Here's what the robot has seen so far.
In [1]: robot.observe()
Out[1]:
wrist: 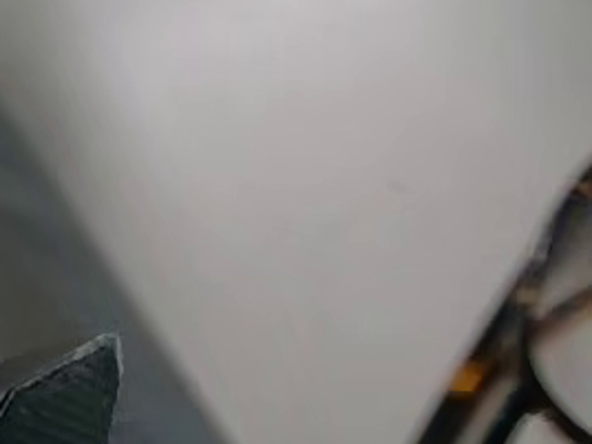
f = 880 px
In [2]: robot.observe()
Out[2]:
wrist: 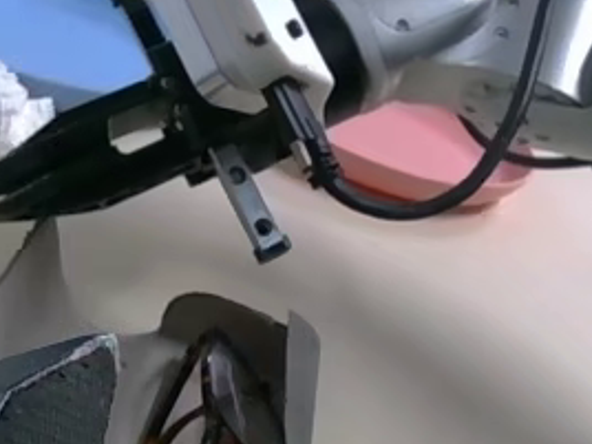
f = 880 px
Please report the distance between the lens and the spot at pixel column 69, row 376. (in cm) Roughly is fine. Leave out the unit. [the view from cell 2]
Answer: 9
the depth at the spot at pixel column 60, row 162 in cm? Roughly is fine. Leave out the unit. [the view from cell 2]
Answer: 30
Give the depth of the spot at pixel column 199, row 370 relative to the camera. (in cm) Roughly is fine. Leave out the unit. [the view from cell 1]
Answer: 16
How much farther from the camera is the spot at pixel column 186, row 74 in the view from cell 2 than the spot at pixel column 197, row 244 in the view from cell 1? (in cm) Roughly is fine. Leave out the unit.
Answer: 10
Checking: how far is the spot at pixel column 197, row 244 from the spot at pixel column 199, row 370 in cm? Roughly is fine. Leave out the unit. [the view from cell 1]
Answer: 3
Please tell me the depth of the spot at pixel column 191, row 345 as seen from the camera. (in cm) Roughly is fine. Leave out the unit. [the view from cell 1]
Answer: 16
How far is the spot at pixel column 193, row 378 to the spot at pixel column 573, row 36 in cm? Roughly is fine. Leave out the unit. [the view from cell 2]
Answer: 18
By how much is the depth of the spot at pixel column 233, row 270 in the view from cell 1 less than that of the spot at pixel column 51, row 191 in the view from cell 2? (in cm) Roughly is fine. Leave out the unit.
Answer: 13
